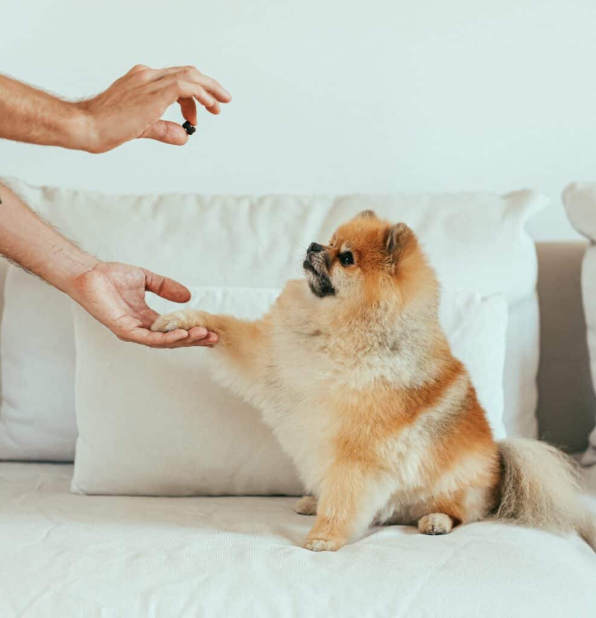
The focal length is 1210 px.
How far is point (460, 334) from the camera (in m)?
1.633
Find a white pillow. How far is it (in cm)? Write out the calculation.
Pixel: (208, 420)
Edges: (78, 436), (502, 346)
Span in the image = √((502 - 78)² + (436 - 346)²) = 433 px
True span ≈ 57.0 cm
Depth = focal length × true span / span in the image = 1210 × 57.0 / 433 = 159.3 cm
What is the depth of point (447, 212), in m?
1.780
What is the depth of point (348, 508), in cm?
140.9
